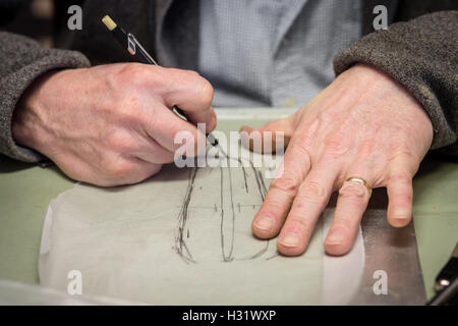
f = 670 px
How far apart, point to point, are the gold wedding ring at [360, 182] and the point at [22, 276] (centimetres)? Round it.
Somewhere around 24 centimetres.

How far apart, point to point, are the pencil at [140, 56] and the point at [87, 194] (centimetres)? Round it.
Somewhere around 11 centimetres.

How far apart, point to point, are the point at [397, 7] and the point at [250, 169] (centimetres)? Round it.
Somewhere around 24 centimetres.

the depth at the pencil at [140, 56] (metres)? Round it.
Looks like 0.51 metres.

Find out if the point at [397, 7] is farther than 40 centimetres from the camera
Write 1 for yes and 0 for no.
1

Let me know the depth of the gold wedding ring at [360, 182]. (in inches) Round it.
Close to 19 inches.

